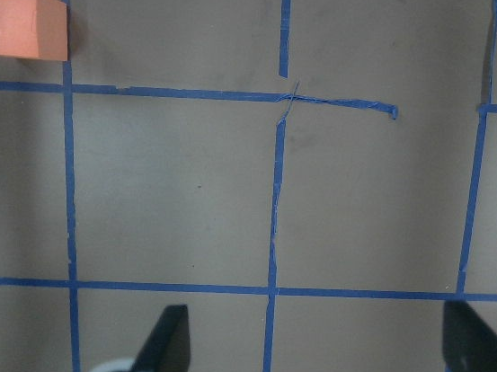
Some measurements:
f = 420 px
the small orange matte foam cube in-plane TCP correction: 10.2 inches to the left, then 6.7 inches up
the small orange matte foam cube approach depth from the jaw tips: 10.2 inches
